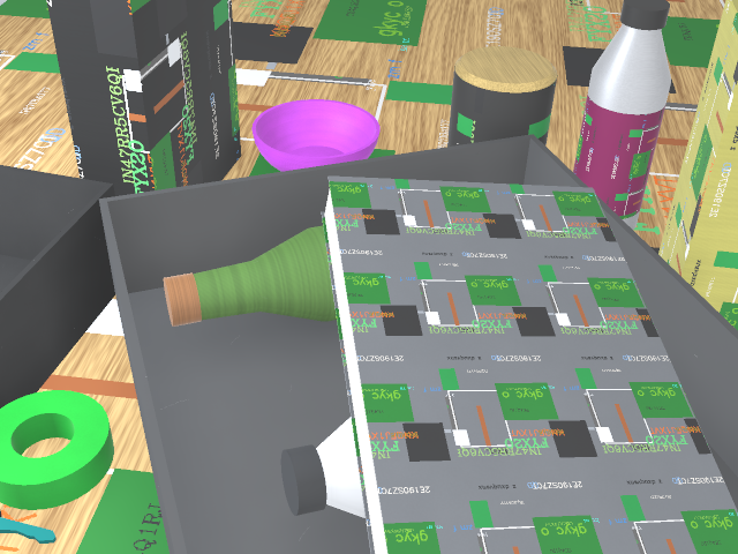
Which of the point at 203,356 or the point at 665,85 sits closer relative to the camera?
the point at 203,356

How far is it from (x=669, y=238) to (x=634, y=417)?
9.00 inches

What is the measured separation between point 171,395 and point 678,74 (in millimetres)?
642

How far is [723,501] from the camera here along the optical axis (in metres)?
0.376

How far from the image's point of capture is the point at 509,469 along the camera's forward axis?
36.8 centimetres

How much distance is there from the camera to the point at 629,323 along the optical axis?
1.436ft

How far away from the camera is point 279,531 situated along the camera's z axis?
0.449 m

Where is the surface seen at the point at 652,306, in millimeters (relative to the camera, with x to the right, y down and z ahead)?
(167, 17, 533)

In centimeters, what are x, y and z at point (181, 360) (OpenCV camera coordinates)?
(-11.3, 5.1, 54.8)

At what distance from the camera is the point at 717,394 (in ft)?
1.605

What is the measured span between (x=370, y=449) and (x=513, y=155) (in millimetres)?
328

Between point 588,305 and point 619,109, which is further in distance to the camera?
point 619,109

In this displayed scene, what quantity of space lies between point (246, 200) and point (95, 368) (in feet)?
0.465

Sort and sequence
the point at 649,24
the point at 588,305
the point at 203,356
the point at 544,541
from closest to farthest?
the point at 544,541 < the point at 588,305 < the point at 203,356 < the point at 649,24

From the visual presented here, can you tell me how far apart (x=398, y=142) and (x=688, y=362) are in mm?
356

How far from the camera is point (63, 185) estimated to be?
579mm

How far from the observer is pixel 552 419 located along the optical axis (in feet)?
1.278

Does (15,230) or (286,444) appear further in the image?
(15,230)

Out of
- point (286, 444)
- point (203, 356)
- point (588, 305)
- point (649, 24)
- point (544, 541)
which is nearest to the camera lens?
point (544, 541)

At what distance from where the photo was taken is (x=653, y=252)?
0.527 m

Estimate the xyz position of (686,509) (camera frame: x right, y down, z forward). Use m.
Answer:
(0.130, 0.095, 0.370)

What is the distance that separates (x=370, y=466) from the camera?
14.60 inches

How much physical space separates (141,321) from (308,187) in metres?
0.138
